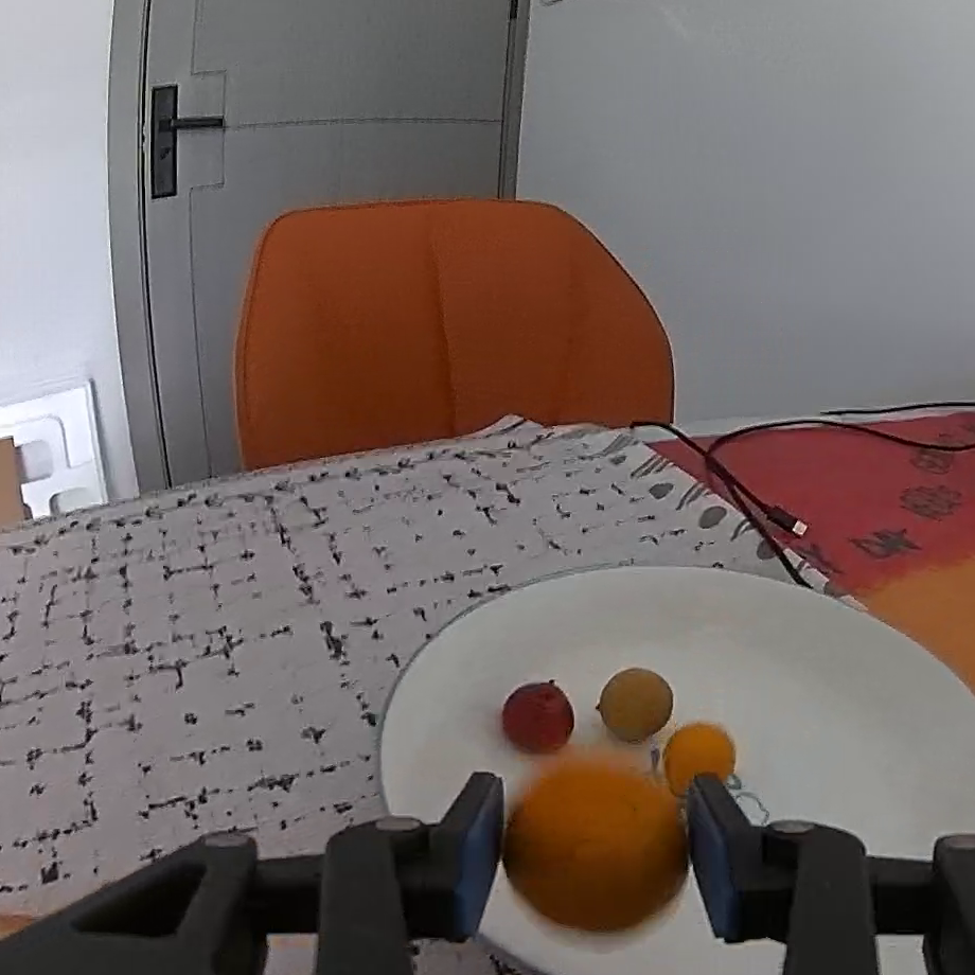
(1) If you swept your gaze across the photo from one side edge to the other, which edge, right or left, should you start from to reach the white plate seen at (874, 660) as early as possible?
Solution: right
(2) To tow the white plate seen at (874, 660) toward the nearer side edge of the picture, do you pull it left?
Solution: no
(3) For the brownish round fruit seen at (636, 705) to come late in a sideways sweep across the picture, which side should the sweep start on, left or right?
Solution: left
